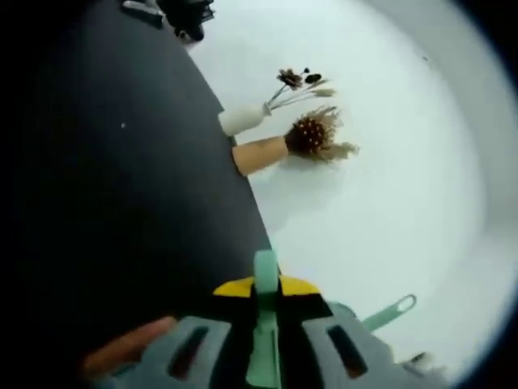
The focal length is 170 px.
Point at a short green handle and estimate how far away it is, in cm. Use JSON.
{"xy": [266, 280], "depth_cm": 9.3}
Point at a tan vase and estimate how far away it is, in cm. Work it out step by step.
Location: (259, 154)
Edge pixels: (257, 141), (264, 167)
Span in pixels = √((264 − 257)² + (167 − 141)²) = 27 px
Real span ≈ 7.0 cm
Distance = focal length × real span / span in pixels = 170 × 7.0 / 27 = 44.1 cm
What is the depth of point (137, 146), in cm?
9.3
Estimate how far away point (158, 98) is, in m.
0.128
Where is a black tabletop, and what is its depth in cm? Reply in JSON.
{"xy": [121, 178], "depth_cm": 7.3}
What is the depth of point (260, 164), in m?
0.438
